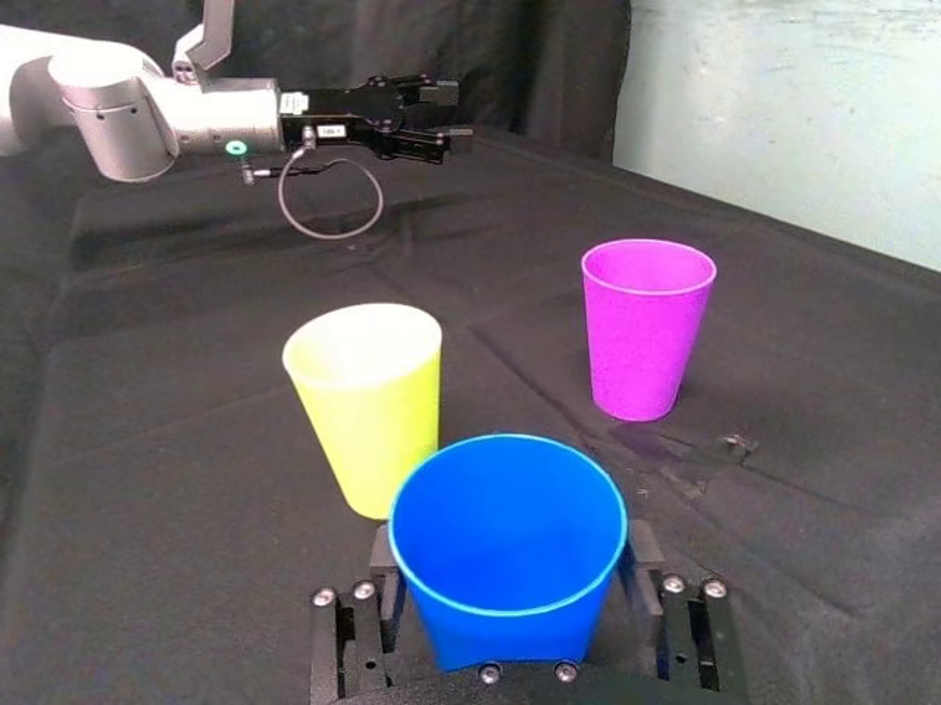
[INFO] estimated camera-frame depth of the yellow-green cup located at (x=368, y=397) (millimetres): 211
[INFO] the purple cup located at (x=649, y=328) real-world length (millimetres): 95
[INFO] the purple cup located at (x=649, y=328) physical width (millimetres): 53
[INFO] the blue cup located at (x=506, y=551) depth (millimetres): 189
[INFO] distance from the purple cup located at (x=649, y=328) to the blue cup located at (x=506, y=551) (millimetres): 130
